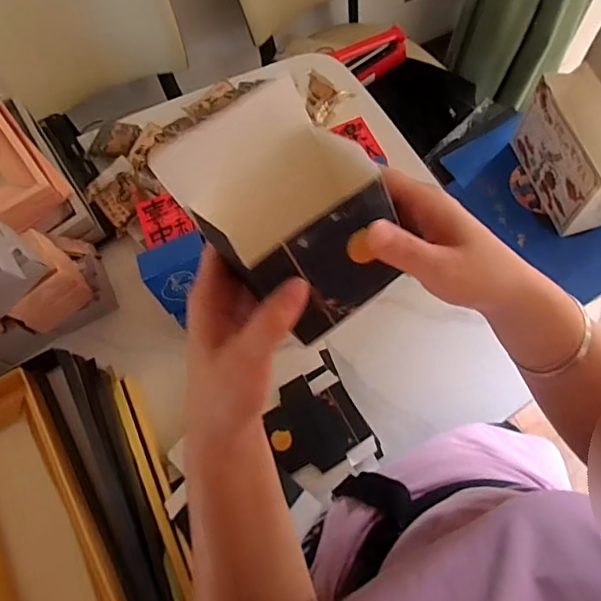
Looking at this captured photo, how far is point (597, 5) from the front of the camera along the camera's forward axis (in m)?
1.193

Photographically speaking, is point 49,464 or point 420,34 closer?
point 49,464

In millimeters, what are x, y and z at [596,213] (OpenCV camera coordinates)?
(596, -181, 985)

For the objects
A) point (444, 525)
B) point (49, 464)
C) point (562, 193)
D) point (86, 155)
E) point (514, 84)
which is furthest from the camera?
point (514, 84)

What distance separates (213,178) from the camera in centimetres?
25.9

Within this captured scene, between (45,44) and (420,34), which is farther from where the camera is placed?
(420,34)

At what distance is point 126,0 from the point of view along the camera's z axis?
1171 millimetres

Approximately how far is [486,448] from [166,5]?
107.1cm

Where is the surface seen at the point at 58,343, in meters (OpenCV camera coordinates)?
(-0.368, 0.057, 0.807)

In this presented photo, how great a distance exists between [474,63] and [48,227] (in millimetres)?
1361

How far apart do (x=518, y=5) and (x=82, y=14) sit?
3.762 feet

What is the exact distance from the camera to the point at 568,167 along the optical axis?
936 millimetres

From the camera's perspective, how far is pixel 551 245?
1.065m

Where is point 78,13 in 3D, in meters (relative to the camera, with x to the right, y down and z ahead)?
(-0.525, -0.687, 1.133)

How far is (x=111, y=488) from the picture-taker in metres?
0.631

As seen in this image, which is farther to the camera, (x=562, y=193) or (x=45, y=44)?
(x=45, y=44)

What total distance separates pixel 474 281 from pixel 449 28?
1.599 metres

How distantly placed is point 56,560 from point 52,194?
1.540 feet

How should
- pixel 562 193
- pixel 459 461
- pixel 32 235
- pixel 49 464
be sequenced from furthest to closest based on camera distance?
1. pixel 562 193
2. pixel 32 235
3. pixel 49 464
4. pixel 459 461

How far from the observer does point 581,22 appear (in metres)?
1.243

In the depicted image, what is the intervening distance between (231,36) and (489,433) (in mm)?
1240

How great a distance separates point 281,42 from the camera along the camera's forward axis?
129.6cm

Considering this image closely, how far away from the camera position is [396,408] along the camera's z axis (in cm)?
73.5
